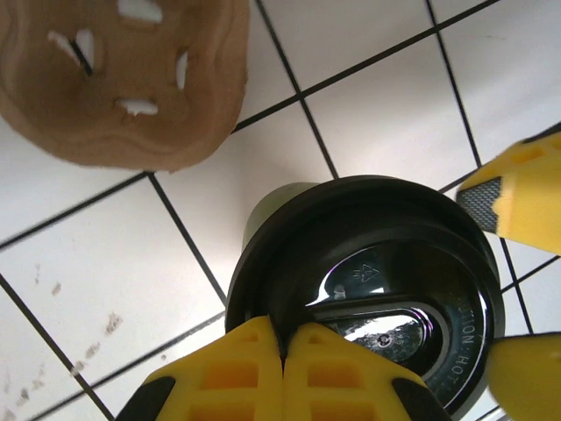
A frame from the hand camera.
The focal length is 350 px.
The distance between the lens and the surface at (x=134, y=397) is 5.9 centimeters.
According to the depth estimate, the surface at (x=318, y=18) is 20.2 centimeters from the camera.
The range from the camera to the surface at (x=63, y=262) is 19.7 centimeters.
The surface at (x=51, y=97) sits 15.9 centimeters from the camera.
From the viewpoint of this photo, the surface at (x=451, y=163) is 23.9 centimeters away.
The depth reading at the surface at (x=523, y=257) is 26.8 centimeters.
